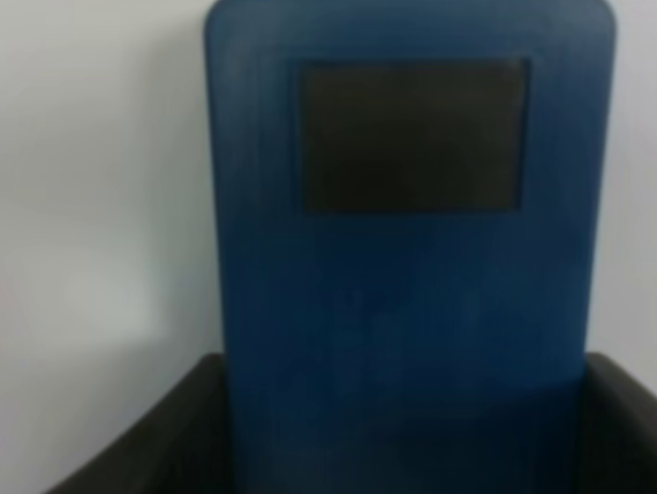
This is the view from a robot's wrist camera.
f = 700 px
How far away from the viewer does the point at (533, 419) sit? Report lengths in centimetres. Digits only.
10.3
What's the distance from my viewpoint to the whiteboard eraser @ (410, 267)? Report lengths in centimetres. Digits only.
9.7
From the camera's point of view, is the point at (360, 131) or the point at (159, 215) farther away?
point at (159, 215)
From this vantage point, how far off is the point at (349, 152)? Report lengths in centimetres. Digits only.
9.3
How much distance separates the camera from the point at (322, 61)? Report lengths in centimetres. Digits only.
9.0
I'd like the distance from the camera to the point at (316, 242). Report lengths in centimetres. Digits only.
9.7
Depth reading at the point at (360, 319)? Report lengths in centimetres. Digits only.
9.9
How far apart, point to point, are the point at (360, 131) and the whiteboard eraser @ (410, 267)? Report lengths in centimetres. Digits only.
2.0
